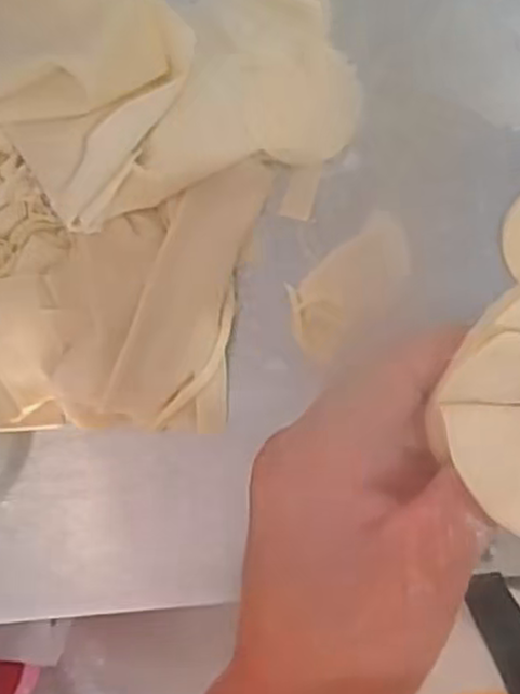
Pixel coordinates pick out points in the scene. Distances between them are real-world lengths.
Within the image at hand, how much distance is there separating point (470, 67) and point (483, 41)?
21mm

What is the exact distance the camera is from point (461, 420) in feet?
0.77

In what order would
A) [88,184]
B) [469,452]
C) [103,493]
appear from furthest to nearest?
[103,493] → [88,184] → [469,452]

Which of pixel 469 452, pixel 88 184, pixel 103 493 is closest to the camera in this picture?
pixel 469 452

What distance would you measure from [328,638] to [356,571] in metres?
0.02

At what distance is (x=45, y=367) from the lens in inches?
24.35

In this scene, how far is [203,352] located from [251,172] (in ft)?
0.44

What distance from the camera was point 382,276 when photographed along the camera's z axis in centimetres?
60.4

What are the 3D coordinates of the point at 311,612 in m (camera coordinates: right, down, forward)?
(0.015, 0.078, 0.243)

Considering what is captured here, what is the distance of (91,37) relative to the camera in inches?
22.69

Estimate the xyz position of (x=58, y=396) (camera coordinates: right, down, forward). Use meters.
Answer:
(-0.148, 0.037, 0.621)

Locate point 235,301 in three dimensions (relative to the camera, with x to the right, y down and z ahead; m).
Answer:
(-0.018, -0.033, 0.612)

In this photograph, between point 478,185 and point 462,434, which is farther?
point 478,185

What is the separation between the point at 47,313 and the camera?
0.60 meters

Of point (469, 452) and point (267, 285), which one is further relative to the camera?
point (267, 285)

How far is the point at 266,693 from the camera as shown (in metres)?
0.25

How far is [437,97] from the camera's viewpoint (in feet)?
1.93

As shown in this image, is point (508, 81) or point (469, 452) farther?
point (508, 81)

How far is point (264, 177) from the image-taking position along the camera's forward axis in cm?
60.8

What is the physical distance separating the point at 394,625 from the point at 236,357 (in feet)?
1.29

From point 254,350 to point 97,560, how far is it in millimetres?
212

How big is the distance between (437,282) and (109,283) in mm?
233

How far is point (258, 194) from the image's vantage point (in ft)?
2.00
